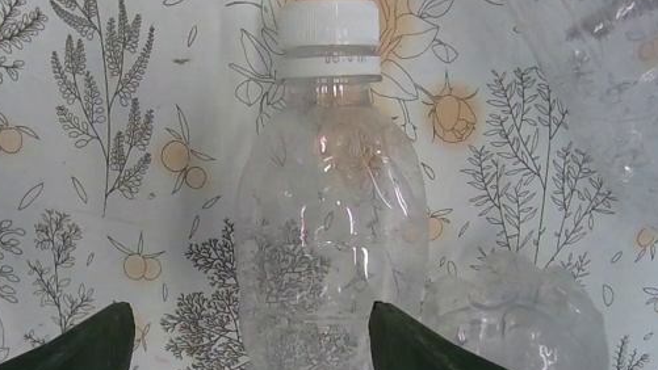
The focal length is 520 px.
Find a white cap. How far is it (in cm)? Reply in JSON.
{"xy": [340, 20], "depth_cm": 14.1}
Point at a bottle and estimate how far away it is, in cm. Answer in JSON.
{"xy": [331, 226], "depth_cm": 18.4}
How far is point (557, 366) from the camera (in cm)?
16.6
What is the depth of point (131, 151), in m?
0.191
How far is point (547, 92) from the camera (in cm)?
19.6
